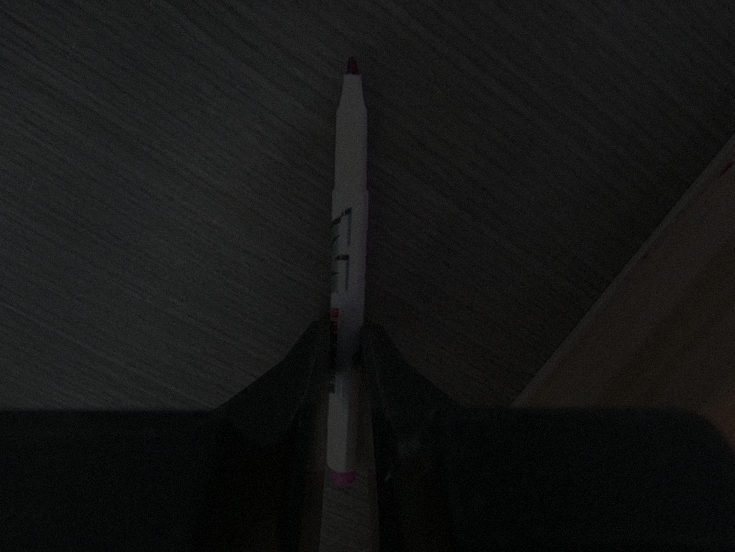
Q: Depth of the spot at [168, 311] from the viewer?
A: Looks like 144 millimetres.
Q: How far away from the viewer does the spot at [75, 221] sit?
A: Close to 132 millimetres.
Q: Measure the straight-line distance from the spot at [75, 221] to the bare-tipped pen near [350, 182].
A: approx 78 millimetres
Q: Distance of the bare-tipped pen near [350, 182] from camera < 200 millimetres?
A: Yes.
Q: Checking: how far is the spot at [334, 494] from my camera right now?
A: Looks like 175 millimetres.
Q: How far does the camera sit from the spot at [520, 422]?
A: About 34 millimetres.
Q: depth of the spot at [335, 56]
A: Somewhere near 122 millimetres.
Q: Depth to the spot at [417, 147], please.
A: 132 millimetres.
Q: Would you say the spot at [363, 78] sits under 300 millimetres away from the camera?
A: Yes.
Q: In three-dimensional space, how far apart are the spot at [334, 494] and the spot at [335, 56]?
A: It comes to 145 millimetres.
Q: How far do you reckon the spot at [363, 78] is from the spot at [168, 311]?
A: Roughly 88 millimetres.
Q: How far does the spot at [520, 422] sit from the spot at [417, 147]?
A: The distance is about 108 millimetres.
